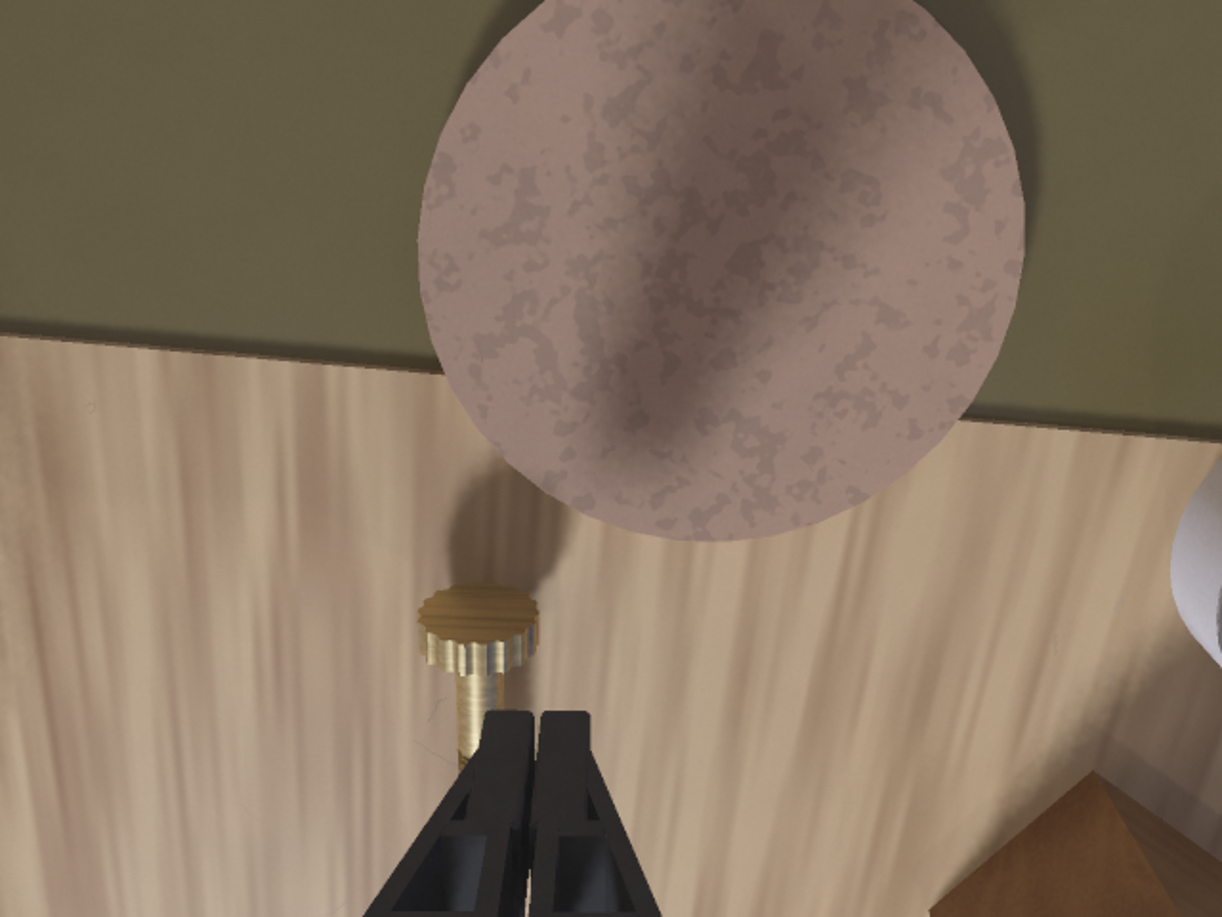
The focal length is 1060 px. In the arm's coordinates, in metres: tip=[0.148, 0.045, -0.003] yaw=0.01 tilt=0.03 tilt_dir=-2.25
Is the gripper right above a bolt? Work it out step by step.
Bolt: at (478, 646)
Where the gripper would land: (555, 628)
Gap right in the image ≈ -0.010 m
Gap up in the image ≈ 0.008 m
Image right, in the arm's axes = (cos(yaw), sin(yaw)) = (cos(0.01), sin(0.01)) = (1.000, 0.010)
Image up, in the arm's axes = (-sin(yaw), cos(yaw)) = (-0.010, 1.000)
Move = gap right × image right + gap up × image up = -0.010 × (1.000, 0.010) + 0.008 × (-0.010, 1.000) = (-0.010, 0.008) m
Goal = tip + move = (0.148, 0.045) + (-0.010, 0.008) = (0.138, 0.053) m
Length of the move = √((-0.010)² + 0.008²) = 0.013 m
Lined up (within 0.02 m)? 0.013 < 0.02, so yes
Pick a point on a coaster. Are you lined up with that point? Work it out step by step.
Coaster: at (720, 255)
Where the gripper would land: (555, 628)
Gap right in the image ≈ 0.025 m
Gap up in the image ≈ 0.064 m
Image right, in the arm's axes = (cos(yaw), sin(yaw)) = (cos(0.01), sin(0.01)) = (1.000, 0.010)
Image up, in the arm's axes = (-sin(yaw), cos(yaw)) = (-0.010, 1.000)
Move = gap right × image right + gap up × image up = 0.025 × (1.000, 0.010) + 0.064 × (-0.010, 1.000) = (0.024, 0.064) m
Goal = tip + move = (0.148, 0.045) + (0.024, 0.064) = (0.172, 0.109) m
Length of the move = √(0.024² + 0.064²) = 0.068 m
Lined up (within 0.02 m)? 0.068 ≥ 0.02, so no
